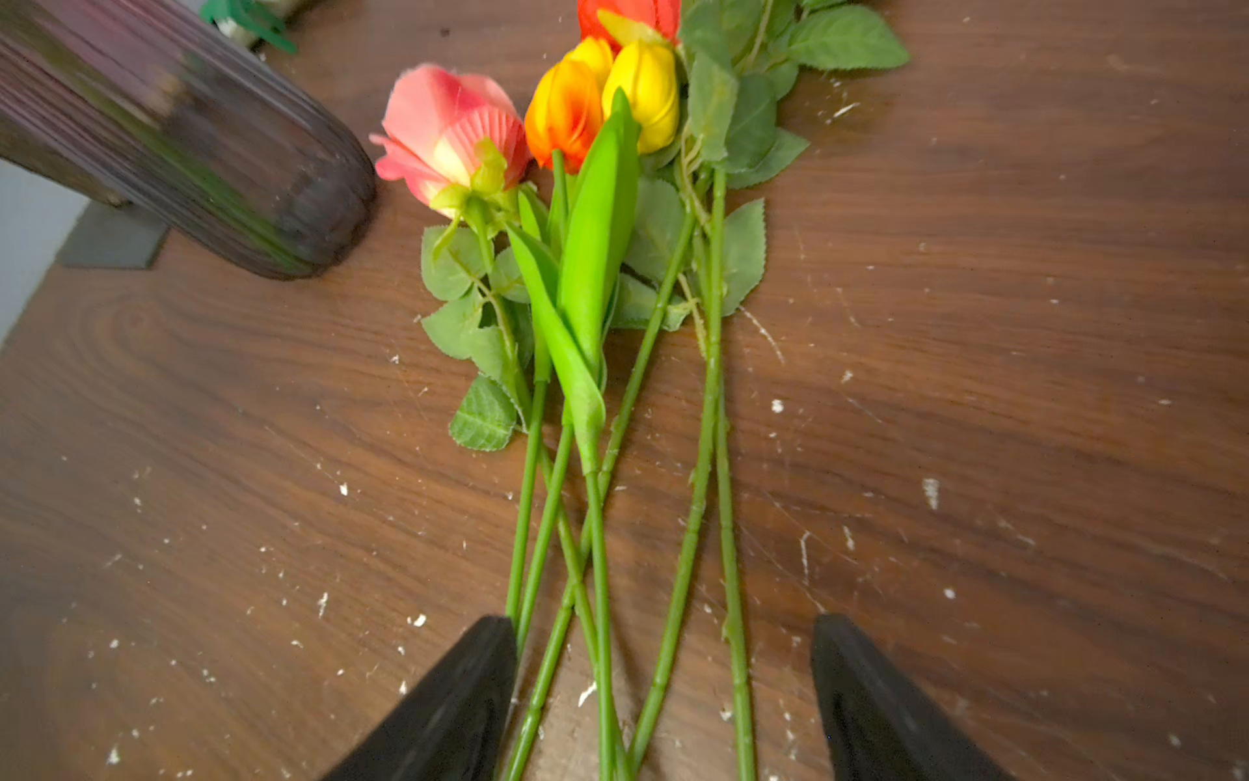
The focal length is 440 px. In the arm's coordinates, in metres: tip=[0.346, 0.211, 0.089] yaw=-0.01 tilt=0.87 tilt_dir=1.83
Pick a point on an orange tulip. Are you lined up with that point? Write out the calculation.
Orange tulip: pixel (564, 109)
Where the gripper would land, going straight down: (698, 614)
Error right in the image ≈ -0.040 m
Error up in the image ≈ 0.185 m
Image right, in the arm's axes = (cos(yaw), sin(yaw)) = (cos(-0.01), sin(-0.01)) = (1.000, -0.010)
Image up, in the arm's axes = (-sin(yaw), cos(yaw)) = (0.010, 1.000)
Move = error right · image right + error up · image up = -0.040 · (1.000, -0.010) + 0.185 · (0.010, 1.000) = (-0.038, 0.185) m
New position = tip + move = (0.346, 0.211) + (-0.038, 0.185) = (0.308, 0.396) m
Length of the move = √((-0.038)² + 0.185²) = 0.189 m
Lined up (within 0.02 m)? 0.189 ≥ 0.02, so no
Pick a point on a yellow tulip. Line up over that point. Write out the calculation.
Yellow tulip: pixel (645, 86)
Where the gripper would land, going straight down: (698, 614)
Error right in the image ≈ -0.007 m
Error up in the image ≈ 0.197 m
Image right, in the arm's axes = (cos(yaw), sin(yaw)) = (cos(-0.01), sin(-0.01)) = (1.000, -0.010)
Image up, in the arm's axes = (-sin(yaw), cos(yaw)) = (0.010, 1.000)
Move = error right · image right + error up · image up = -0.007 · (1.000, -0.010) + 0.197 · (0.010, 1.000) = (-0.005, 0.197) m
New position = tip + move = (0.346, 0.211) + (-0.005, 0.197) = (0.341, 0.408) m
Length of the move = √((-0.005)² + 0.197²) = 0.197 m
Lined up before moving (within 0.02 m)? 0.197 ≥ 0.02, so no
